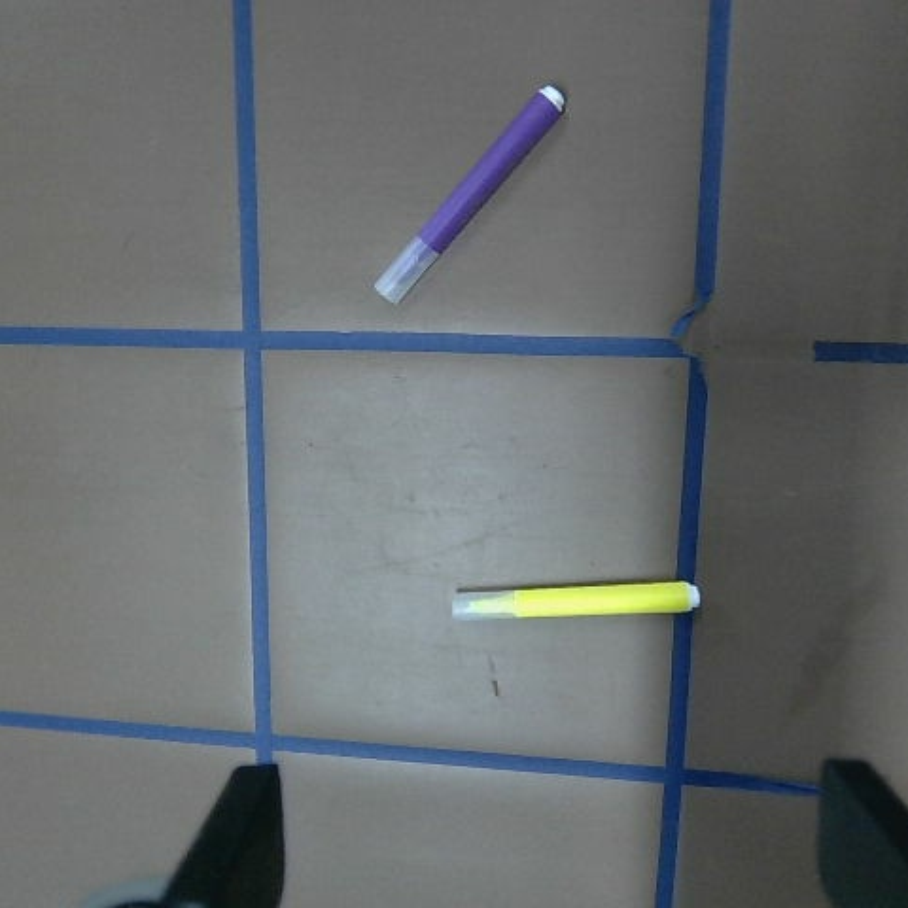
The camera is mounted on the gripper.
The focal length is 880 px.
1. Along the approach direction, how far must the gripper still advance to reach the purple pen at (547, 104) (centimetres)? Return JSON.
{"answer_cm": 29.0}
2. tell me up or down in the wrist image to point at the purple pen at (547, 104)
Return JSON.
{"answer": "up"}
